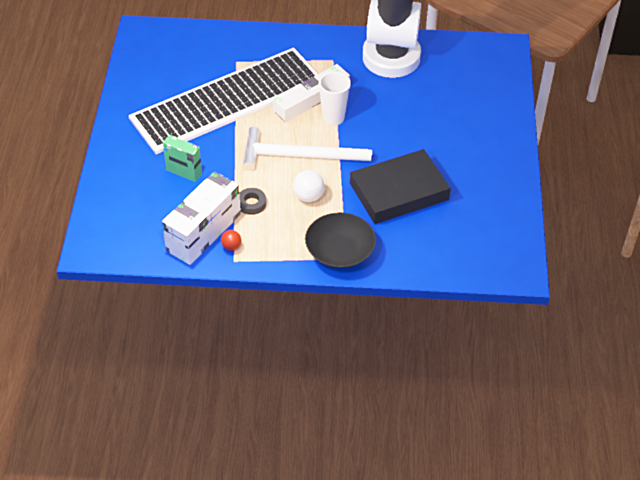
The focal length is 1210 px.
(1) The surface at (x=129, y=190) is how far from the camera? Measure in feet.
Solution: 8.5ft
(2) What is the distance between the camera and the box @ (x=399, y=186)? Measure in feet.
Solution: 8.3ft
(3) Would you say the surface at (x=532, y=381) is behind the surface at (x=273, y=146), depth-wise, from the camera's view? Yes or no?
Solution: yes
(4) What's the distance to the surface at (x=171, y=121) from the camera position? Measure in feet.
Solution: 8.8ft
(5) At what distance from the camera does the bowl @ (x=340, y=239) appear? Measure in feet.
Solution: 8.2ft
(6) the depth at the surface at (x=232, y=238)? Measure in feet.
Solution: 8.0ft
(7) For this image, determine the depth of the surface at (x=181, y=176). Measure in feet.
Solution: 8.5ft
